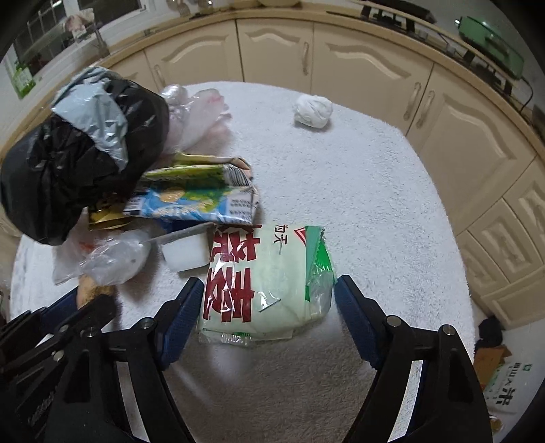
Guess how far the surface at x=344, y=65 is from the lens. Give it in inches. Number only.
19.7
Judging by depth only, is the surface at x=449, y=226 nearer to the viewer than the surface at x=229, y=390? Reply YES or NO.
NO
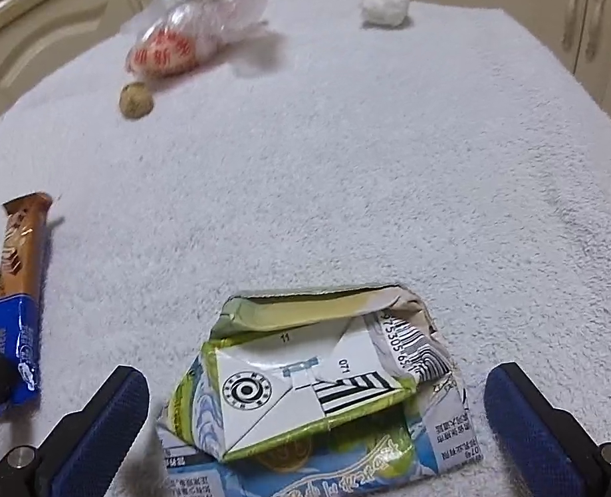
Guess how far the surface at x=14, y=213 is from the lens. Give it in inches. Number only.
7.0
Judging by depth only, is the surface at x=319, y=239 nearer to the viewer than the surface at x=187, y=466? Reply YES or NO.
NO
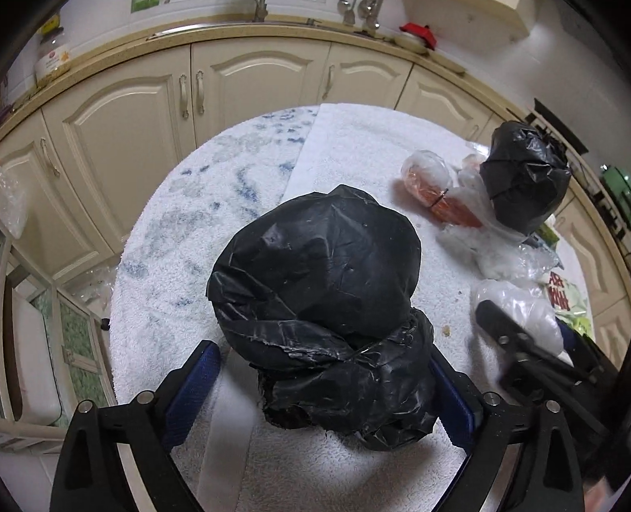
Guess how far the surface at x=296, y=280 is from the lens. Give it in inches. Number only.
3.1
Judging by depth only, is the surface at x=381, y=393 nearer to the viewer than the surface at x=150, y=98? Reply YES or NO.
YES
